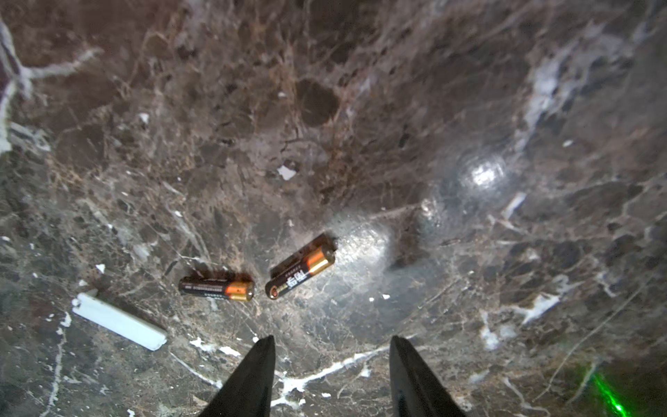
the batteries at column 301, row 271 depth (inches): 5
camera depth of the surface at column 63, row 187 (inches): 5
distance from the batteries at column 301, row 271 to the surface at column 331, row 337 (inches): 2
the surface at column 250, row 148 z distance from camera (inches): 4
